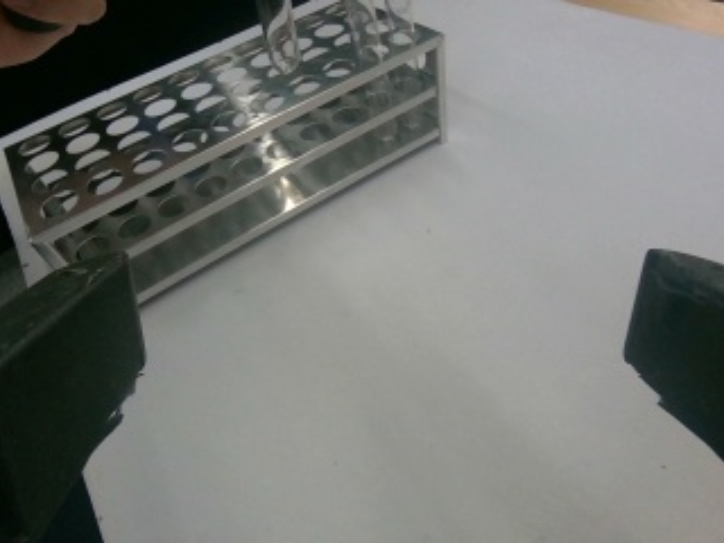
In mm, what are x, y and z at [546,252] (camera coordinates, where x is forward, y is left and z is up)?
(259, -96, 10)

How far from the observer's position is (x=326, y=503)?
19.2cm

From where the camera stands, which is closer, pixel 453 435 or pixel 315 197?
pixel 453 435

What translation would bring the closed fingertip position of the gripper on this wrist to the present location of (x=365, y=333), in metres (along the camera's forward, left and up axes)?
(0.129, 0.004, -0.022)

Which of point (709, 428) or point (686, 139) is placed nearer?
point (709, 428)

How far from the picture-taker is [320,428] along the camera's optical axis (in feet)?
0.698

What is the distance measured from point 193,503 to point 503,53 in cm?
38.6

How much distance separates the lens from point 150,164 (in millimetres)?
241

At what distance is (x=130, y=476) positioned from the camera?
211 millimetres

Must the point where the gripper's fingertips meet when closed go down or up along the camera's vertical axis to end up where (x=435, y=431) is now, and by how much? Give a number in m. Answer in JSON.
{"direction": "down", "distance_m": 0.058}

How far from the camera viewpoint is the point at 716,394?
0.240 feet

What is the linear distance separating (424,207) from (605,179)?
10.5 cm

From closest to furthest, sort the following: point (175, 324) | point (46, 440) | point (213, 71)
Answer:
1. point (46, 440)
2. point (175, 324)
3. point (213, 71)

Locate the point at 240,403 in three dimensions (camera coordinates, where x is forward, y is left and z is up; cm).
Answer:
(22.7, 5.6, -6.2)

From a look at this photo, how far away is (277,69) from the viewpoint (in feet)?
0.936

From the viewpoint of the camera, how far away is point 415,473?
0.195 meters

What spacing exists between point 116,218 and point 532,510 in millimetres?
242

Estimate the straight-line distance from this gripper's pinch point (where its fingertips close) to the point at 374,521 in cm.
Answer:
11.3

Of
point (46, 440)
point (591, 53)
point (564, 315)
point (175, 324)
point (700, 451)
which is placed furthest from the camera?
point (591, 53)

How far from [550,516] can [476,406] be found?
0.160 feet

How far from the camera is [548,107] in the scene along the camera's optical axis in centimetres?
34.3

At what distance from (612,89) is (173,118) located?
0.961ft

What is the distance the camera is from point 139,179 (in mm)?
233

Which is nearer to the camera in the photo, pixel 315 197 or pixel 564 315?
pixel 564 315

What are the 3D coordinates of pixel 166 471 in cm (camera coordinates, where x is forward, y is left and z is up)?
(21.0, 8.5, -8.7)

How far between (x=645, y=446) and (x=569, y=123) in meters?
0.218

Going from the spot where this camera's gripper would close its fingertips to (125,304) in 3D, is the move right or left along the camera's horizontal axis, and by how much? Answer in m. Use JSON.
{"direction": "left", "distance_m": 0.045}
